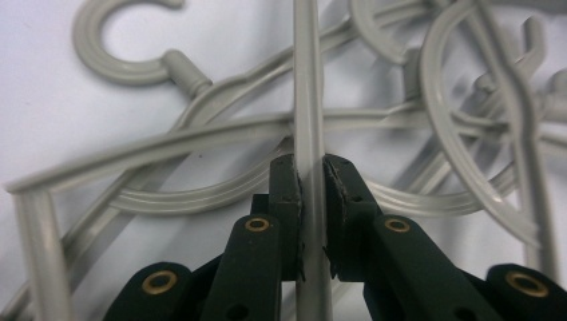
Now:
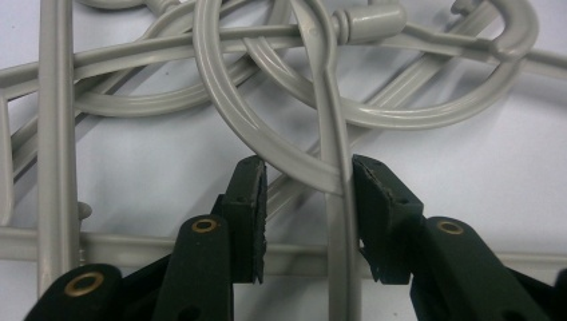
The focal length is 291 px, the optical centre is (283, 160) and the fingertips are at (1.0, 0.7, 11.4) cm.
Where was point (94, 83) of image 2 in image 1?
[129, 178]
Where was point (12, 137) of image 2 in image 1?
[63, 240]
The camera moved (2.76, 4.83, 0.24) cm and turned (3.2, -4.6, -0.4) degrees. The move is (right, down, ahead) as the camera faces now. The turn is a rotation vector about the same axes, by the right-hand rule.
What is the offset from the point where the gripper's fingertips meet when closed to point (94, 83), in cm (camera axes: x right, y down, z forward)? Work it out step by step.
Same point in image 1: (129, 178)
Lens distortion: small
Without the rotation = (129, 178) rotated by (-3.2, 4.6, 0.4) degrees = (157, 192)
Disparity in y = 192 − 83 = 109 px
Pixels from centre = 192 − 160 = 32 px
Depth = (focal length × move down − pixels from centre × move ahead) ÷ disparity = (291 × 4.83 − 32 × 0.24) ÷ 109 = (1405.53 − 7.68) ÷ 109 = 1397.85 ÷ 109 = 12.8 cm
Right of the camera = (x − centre x) × depth ÷ focal length = (94 − 283) × 12.8 ÷ 291 = -8.3 cm
Down from the camera = (y − centre y) × depth ÷ focal length = (83 − 160) × 12.8 ÷ 291 = -3.4 cm
From the fingertips = (right, down, depth) − fingertips = (-8.3, -3.4, 12.8) − (1.0, 0.7, 11.4) = (-9.3, -4.1, 1.4) cm
If I closed now, would that point be between the fingertips? no
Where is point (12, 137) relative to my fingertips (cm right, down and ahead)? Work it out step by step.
Same point in image 1: (63, 240)
Lens distortion: small
Without the rotation = (63, 240) rotated by (-3.2, 4.6, 0.4) degrees = (94, 251)
Disparity in y = 251 − 137 = 114 px
Pixels from centre = 251 − 160 = 91 px
Depth = (focal length × move down − pixels from centre × move ahead) ÷ disparity = (291 × 4.83 − 91 × 0.24) ÷ 114 = (1405.53 − 21.84) ÷ 114 = 1383.69 ÷ 114 = 12.1 cm
Right of the camera = (x − centre x) × depth ÷ focal length = (12 − 283) × 12.1 ÷ 291 = -11.3 cm
Down from the camera = (y − centre y) × depth ÷ focal length = (137 − 160) × 12.1 ÷ 291 = -1.0 cm
From the fingertips = (right, down, depth) − fingertips = (-11.3, -1.0, 12.1) − (1.0, 0.7, 11.4) = (-12.3, -1.7, 0.7) cm
If I closed now, would that point be between the fingertips? no
